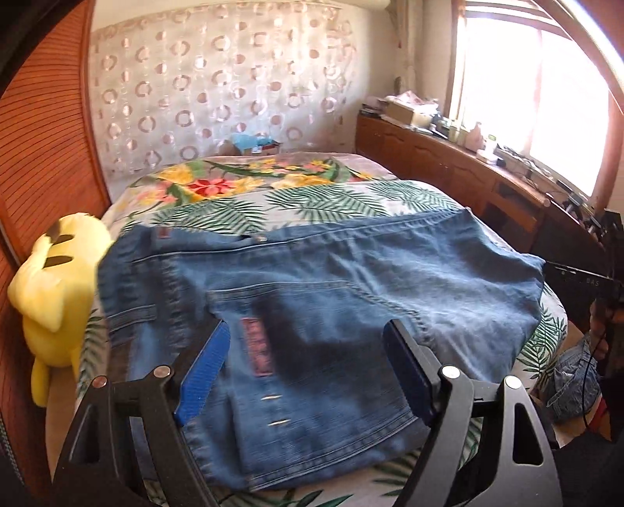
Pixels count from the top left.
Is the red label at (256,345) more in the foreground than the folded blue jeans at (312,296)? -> yes
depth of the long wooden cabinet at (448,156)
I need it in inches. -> About 50.5 in from the camera.
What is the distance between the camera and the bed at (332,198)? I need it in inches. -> 16.0 in.
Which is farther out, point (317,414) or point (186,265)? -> That's point (186,265).
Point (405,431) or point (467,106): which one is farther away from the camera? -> Point (467,106).
